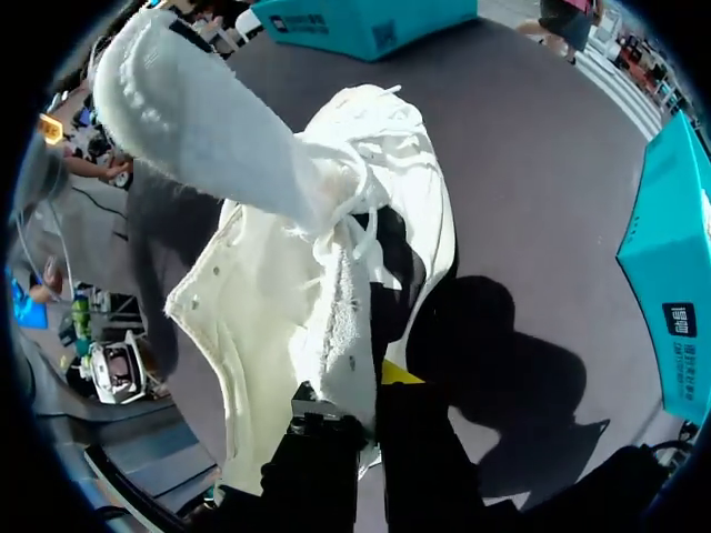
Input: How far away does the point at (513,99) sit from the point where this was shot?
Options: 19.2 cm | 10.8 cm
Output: 19.2 cm
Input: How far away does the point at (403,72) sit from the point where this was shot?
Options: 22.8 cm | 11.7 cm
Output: 22.8 cm
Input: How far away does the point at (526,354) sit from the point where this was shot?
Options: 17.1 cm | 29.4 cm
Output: 17.1 cm
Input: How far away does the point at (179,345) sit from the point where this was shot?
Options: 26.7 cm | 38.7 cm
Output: 26.7 cm
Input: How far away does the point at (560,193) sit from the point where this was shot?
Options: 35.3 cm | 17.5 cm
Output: 17.5 cm
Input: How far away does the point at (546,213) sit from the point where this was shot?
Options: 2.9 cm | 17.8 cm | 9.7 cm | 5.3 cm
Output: 17.8 cm
